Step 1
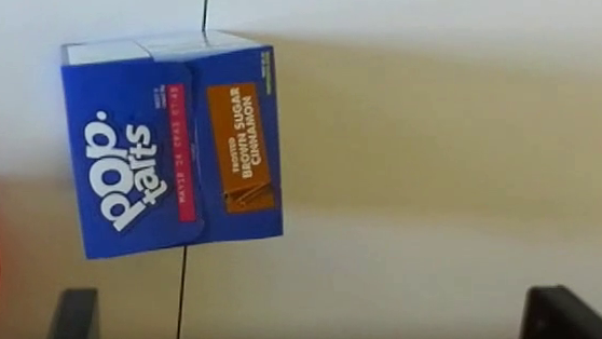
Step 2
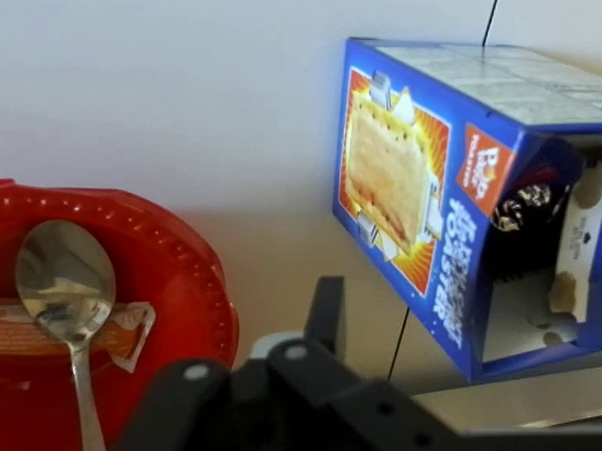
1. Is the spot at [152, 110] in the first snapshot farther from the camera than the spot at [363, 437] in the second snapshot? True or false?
True.
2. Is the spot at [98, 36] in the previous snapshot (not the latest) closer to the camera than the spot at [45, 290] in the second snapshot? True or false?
False.
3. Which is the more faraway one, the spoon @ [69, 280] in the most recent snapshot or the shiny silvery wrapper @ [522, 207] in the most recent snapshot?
spoon
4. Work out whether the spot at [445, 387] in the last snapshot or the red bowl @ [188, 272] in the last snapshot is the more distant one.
spot at [445, 387] in the last snapshot
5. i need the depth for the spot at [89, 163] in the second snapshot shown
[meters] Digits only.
0.260
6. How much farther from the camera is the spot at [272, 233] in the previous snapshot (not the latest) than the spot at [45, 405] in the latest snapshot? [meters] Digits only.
0.098
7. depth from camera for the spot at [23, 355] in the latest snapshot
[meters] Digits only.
0.276
